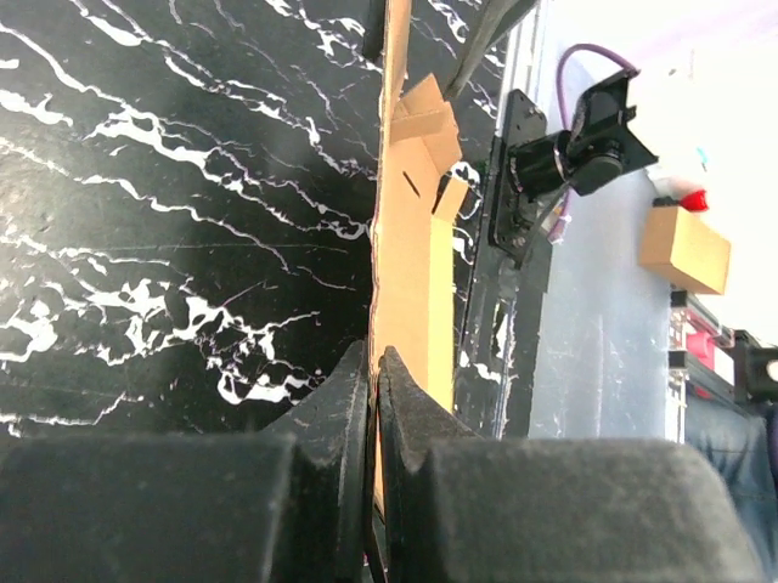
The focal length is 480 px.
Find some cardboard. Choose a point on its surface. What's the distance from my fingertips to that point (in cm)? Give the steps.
Where the fingertips would meet: pixel (374, 355), depth: about 14.9 cm
Cardboard: pixel (682, 249), depth: about 71.5 cm
Ahead = object depth - fingertip depth = 71.5 - 14.9 = 56.6 cm
Right of the fingertips: about 46.0 cm
Down from the fingertips: about -8.7 cm
Straight-line distance = sqrt(ahead^2 + right^2 + down^2) = sqrt(56.6^2 + 46.0^2 + (-8.7)^2) = 73.5 cm
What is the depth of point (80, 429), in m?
0.250
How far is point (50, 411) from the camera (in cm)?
24.2
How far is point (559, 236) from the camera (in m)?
0.591
